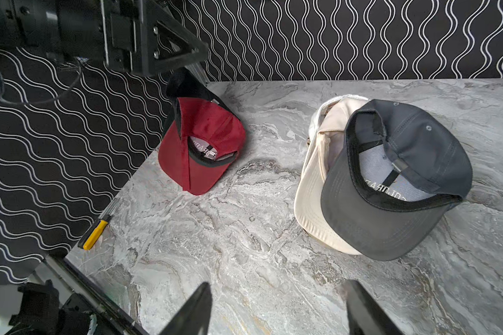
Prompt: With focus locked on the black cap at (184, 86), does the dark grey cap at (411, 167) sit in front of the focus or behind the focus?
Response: in front of the focus

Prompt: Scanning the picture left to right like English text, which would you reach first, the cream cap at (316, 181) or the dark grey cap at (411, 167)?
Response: the cream cap

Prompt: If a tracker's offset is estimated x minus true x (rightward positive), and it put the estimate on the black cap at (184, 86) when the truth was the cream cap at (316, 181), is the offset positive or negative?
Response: negative

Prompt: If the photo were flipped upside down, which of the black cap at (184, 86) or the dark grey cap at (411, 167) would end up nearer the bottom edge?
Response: the black cap

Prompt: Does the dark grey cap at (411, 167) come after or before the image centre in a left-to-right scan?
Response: after

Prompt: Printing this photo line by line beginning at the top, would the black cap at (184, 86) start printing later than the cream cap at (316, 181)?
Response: no

